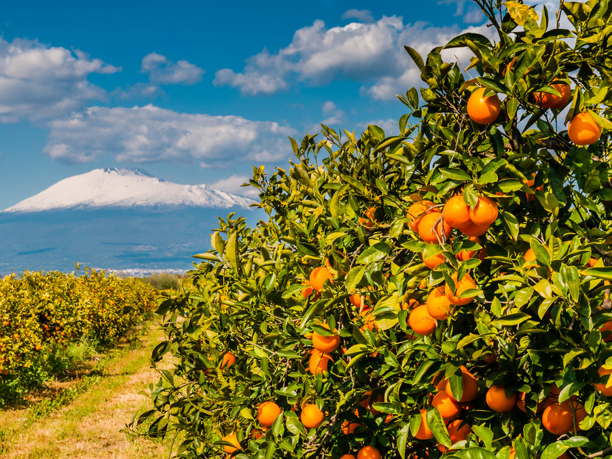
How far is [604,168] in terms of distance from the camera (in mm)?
1298

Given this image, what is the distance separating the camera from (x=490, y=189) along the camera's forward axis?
119 centimetres

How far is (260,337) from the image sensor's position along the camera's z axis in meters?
2.26

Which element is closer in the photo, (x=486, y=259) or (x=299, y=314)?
(x=486, y=259)

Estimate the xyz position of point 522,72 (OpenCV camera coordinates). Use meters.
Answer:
(0.49, -0.36, 1.14)

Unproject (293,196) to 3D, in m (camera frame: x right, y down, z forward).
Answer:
(-0.08, -0.20, 2.84)

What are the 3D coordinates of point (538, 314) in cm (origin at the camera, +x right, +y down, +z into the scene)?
(48, 18, 104)

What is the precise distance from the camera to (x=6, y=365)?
7.18 m

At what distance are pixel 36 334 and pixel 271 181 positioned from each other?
23.7ft

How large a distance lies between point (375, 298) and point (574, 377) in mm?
615

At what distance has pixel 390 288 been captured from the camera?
1.44 metres

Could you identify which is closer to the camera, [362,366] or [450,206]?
[450,206]

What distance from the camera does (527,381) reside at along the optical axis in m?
1.32

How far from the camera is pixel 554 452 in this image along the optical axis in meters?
1.15

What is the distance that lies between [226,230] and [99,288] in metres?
13.5

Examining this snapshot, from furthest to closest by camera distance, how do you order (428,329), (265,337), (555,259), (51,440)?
(51,440), (265,337), (428,329), (555,259)

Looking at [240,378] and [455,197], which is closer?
[455,197]

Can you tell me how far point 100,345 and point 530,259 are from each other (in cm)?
1426

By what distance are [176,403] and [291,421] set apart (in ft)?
2.49

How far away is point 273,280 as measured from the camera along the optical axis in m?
1.82

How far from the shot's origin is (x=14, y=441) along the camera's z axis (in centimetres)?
572

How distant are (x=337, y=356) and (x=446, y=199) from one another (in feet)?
2.46

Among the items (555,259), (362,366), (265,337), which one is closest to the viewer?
(555,259)
